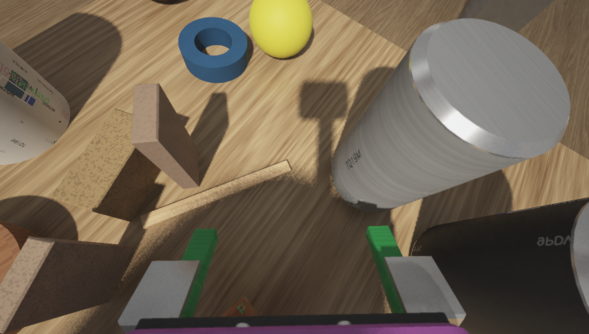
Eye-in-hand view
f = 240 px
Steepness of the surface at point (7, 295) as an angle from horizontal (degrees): 0
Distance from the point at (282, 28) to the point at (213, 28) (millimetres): 69
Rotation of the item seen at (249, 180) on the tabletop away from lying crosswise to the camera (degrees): 25
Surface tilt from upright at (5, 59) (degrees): 2
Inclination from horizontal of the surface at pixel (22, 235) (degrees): 85
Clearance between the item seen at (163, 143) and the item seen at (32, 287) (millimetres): 49
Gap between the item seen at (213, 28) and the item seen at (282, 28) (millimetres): 5
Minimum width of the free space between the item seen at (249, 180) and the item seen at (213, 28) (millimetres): 92
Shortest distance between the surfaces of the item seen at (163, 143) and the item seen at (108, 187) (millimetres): 7
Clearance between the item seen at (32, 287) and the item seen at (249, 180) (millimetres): 13
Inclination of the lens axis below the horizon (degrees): 68
